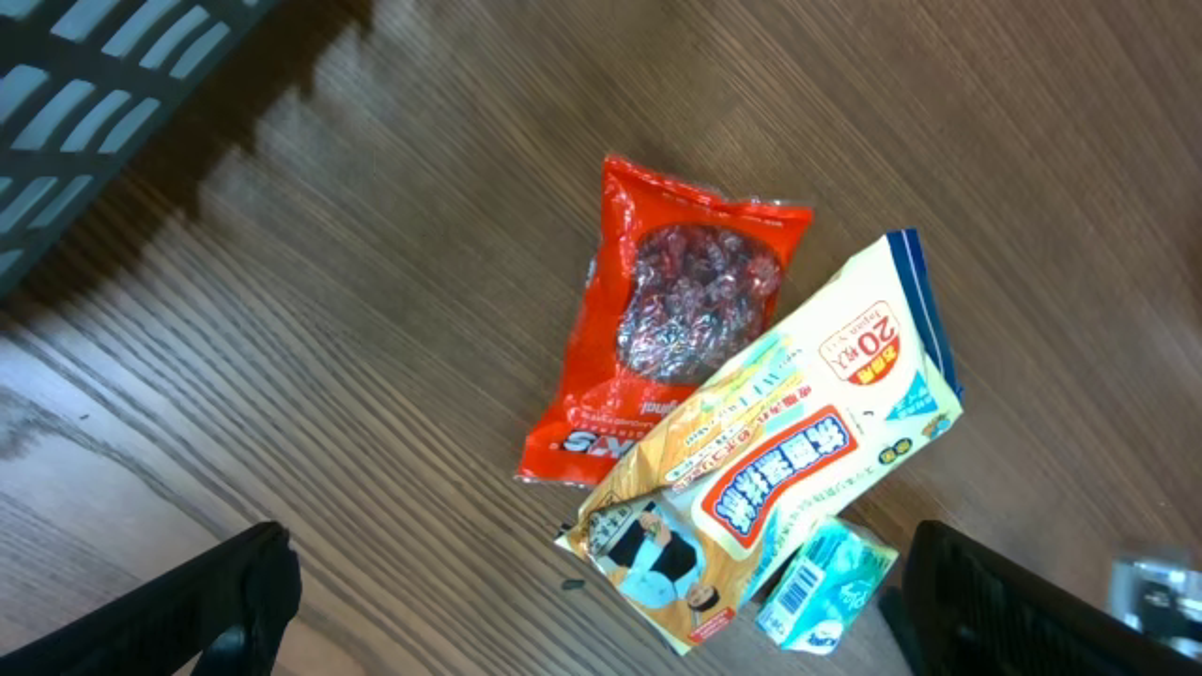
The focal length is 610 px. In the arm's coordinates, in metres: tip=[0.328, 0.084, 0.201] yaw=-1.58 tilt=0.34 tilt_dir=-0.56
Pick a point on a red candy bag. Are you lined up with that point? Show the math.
Red candy bag: at (690, 263)
Going straight down, the gripper lands at: (521, 336)
Gap right in the picture ≈ 0.074 m
Gap up in the picture ≈ 0.038 m
Picture right, in the arm's axes = (cos(yaw), sin(yaw)) = (cos(-1.58), sin(-1.58)) = (-0.009, -1.000)
Picture up, in the arm's axes = (-sin(yaw), cos(yaw)) = (1.000, -0.009)
Move = gap right × picture right + gap up × picture up = 0.074 × (-0.009, -1.000) + 0.038 × (1.000, -0.009) = (0.037, -0.074) m
Target = tip + move = (0.328, 0.084) + (0.037, -0.074) = (0.365, 0.010) m
Length of the move = √(0.037² + (-0.074)²) = 0.083 m
Lined up (within 0.02 m)? 0.083 ≥ 0.02, so no
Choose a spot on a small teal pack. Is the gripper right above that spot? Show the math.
Small teal pack: at (840, 564)
Going straight down, the gripper lands at: (521, 336)
Gap right in the picture ≈ 0.156 m
Gap up in the picture ≈ -0.113 m
Picture right, in the arm's axes = (cos(yaw), sin(yaw)) = (cos(-1.58), sin(-1.58)) = (-0.009, -1.000)
Picture up, in the arm's axes = (-sin(yaw), cos(yaw)) = (1.000, -0.009)
Move = gap right × picture right + gap up × picture up = 0.156 × (-0.009, -1.000) + (-0.113) × (1.000, -0.009) = (-0.114, -0.155) m
Target = tip + move = (0.328, 0.084) + (-0.114, -0.155) = (0.214, -0.071) m
Length of the move = √((-0.114)² + (-0.155)²) = 0.192 m
Lined up (within 0.02 m)? 0.192 ≥ 0.02, so no
